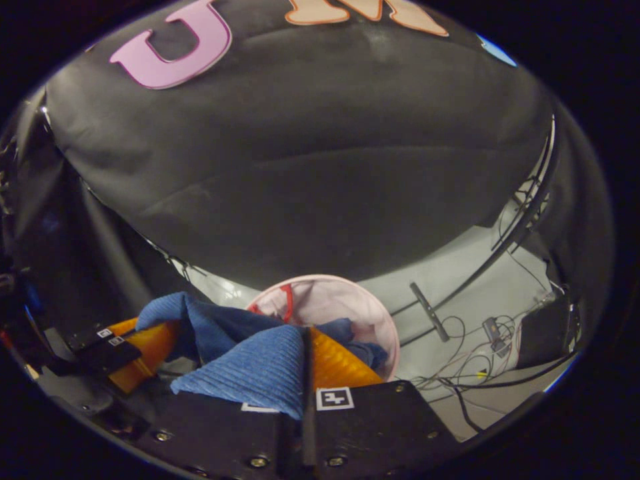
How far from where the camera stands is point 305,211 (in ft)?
1.80

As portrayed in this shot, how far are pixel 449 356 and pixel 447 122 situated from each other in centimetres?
85.3

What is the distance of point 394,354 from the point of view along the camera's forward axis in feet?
1.09

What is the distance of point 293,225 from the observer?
1.914 feet

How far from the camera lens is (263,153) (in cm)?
40.9

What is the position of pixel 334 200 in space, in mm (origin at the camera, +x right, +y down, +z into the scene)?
(37, -113, 526)

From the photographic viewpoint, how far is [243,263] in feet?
2.34

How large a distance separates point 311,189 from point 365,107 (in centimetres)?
25.3

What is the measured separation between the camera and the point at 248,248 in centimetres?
64.8

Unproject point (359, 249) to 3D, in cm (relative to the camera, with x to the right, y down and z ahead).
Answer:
(13.3, 3.6, 70.4)

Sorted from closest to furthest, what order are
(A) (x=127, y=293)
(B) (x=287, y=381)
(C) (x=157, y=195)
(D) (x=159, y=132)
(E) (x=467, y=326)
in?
(B) (x=287, y=381) < (D) (x=159, y=132) < (C) (x=157, y=195) < (A) (x=127, y=293) < (E) (x=467, y=326)

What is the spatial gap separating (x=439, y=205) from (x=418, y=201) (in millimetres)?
85

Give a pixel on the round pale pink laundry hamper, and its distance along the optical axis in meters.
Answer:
(365, 310), 0.460 meters

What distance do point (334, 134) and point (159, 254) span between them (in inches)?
30.40

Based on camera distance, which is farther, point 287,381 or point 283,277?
point 283,277

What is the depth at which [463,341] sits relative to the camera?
605 mm

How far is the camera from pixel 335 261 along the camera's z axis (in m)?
0.75

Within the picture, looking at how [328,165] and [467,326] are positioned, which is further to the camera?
[467,326]
